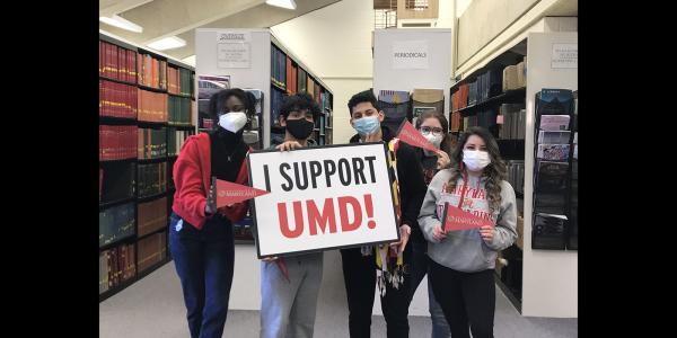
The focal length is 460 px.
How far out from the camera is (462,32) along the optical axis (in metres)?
9.77

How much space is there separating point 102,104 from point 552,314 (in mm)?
4263

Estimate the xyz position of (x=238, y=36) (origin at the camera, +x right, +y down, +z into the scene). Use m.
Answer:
(-0.78, -1.04, 3.61)

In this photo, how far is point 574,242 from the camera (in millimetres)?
3738

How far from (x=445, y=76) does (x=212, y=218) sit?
2281mm

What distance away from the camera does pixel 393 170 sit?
2018mm

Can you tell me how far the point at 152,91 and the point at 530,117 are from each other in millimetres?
3728

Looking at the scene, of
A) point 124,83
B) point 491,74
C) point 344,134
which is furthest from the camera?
point 344,134

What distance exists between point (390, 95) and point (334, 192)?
1.87m

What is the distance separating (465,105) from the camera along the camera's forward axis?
6859 millimetres

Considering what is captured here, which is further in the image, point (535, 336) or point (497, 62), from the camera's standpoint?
point (497, 62)

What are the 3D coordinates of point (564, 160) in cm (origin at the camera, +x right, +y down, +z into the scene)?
(182, -7, 370)

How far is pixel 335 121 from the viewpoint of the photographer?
11641 millimetres

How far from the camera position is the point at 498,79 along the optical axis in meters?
5.23

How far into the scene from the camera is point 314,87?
21.9 feet

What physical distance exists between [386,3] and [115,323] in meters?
5.86

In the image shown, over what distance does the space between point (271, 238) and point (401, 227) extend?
585 millimetres

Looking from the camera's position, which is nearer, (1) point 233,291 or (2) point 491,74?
(1) point 233,291

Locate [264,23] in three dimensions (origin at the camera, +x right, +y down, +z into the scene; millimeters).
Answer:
(-1706, -3373, 10625)

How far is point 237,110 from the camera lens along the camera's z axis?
233 centimetres

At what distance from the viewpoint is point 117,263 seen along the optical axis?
435 centimetres

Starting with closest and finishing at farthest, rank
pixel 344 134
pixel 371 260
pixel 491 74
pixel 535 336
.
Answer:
pixel 371 260, pixel 535 336, pixel 491 74, pixel 344 134

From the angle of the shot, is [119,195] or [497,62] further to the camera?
[497,62]
